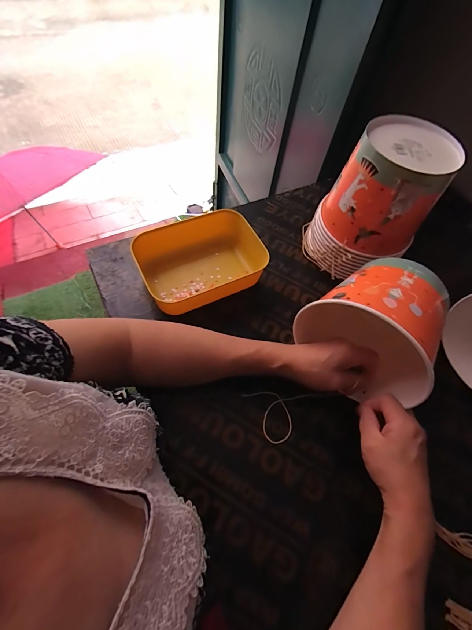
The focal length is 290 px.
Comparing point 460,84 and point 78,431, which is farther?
point 460,84

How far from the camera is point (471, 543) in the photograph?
0.333 meters

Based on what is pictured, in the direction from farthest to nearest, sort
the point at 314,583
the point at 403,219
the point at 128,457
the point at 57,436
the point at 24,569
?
the point at 403,219 → the point at 314,583 → the point at 128,457 → the point at 57,436 → the point at 24,569

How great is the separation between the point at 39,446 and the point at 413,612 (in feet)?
1.081

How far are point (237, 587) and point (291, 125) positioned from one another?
0.907 meters

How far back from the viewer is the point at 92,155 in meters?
1.560

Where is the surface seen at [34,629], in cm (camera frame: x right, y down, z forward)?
(-10.6, 16.6, 15.3)

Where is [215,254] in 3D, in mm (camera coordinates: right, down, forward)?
(-36, -107, 507)

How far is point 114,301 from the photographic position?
45.2cm

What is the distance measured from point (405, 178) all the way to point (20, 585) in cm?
50.1

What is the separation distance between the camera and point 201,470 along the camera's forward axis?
34.6 centimetres

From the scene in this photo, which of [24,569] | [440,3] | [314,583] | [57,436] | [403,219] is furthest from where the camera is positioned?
[440,3]

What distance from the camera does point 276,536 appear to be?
32.4 centimetres

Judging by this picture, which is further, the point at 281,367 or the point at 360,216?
the point at 360,216

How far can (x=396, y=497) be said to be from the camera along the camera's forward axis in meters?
0.288

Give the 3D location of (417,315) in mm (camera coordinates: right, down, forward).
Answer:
(198, 1, 314)

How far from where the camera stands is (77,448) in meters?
0.218

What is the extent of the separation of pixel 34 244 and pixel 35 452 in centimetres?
201.2

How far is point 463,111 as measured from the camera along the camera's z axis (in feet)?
1.823

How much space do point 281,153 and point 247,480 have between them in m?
0.829

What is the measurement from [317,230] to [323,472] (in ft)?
1.239

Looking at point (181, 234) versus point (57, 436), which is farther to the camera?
point (181, 234)

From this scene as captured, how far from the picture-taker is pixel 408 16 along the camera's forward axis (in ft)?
1.524
